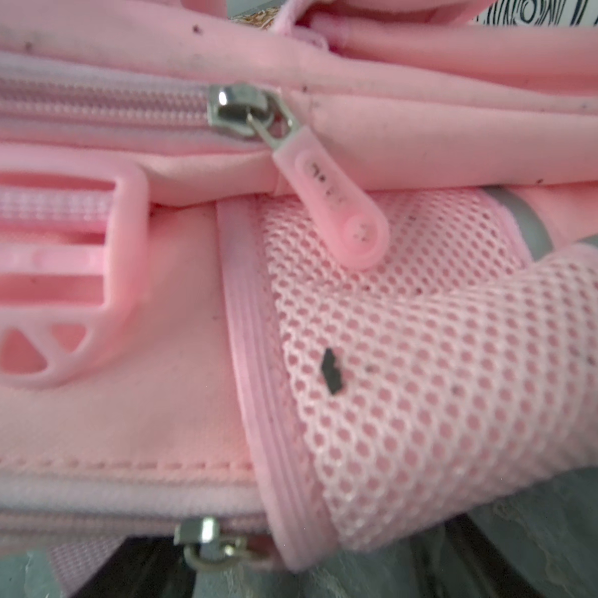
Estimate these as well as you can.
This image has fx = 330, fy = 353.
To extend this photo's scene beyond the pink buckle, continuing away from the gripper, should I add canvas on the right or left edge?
left
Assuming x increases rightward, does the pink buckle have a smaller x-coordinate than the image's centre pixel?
yes
